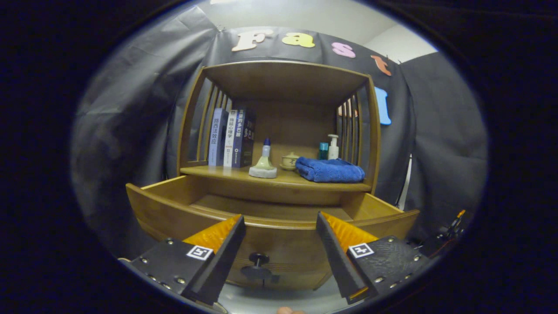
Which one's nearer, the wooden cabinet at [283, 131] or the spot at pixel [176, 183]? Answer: The spot at pixel [176, 183]
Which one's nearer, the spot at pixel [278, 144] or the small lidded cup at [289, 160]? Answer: The small lidded cup at [289, 160]
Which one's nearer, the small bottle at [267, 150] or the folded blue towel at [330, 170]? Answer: The folded blue towel
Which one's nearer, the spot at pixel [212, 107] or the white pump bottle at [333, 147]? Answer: The spot at pixel [212, 107]
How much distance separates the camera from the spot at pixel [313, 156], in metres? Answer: Approx. 0.68 metres
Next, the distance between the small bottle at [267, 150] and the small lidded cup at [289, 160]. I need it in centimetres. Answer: Approx. 10 centimetres
